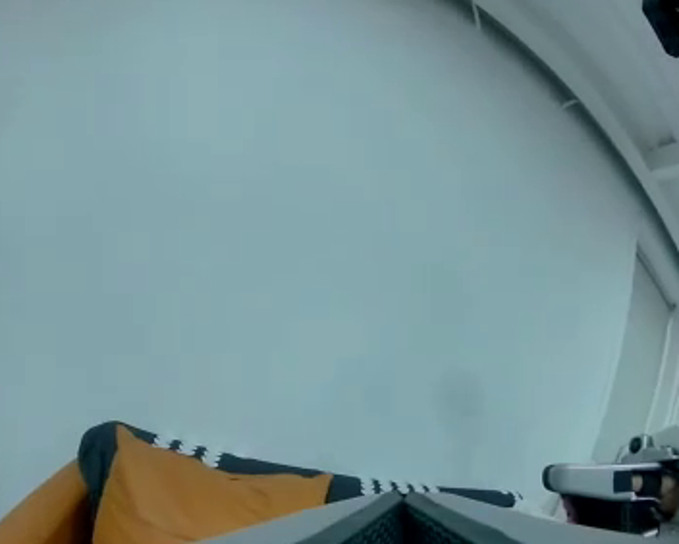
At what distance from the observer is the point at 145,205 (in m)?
0.760

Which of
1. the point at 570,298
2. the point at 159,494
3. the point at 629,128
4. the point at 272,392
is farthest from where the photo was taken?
the point at 629,128

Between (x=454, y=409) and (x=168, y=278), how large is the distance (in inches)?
37.94

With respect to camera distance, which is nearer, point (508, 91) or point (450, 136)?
point (450, 136)

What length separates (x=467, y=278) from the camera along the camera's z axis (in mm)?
964

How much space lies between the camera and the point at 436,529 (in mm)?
57

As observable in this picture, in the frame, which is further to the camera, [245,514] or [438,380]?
[438,380]

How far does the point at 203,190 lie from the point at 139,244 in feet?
0.710

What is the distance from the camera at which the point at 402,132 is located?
99.4cm

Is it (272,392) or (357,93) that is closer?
(272,392)

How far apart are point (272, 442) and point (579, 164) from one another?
1.925 meters

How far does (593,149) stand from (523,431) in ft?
5.528

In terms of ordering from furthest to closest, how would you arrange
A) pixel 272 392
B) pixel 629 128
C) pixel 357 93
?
pixel 629 128 → pixel 357 93 → pixel 272 392

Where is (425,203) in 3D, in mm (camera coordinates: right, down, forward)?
(278, -237, 968)

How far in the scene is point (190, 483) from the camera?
494mm

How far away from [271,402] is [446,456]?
638mm

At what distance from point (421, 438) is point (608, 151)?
2115mm

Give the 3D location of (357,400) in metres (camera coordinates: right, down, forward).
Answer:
(0.046, 0.373, 0.795)

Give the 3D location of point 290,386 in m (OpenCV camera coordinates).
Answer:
(-0.143, 0.307, 0.761)

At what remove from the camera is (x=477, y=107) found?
1121mm

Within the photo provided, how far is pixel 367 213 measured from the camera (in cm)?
90.8

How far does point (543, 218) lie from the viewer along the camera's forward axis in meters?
1.123

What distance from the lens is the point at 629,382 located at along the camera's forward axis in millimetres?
1483
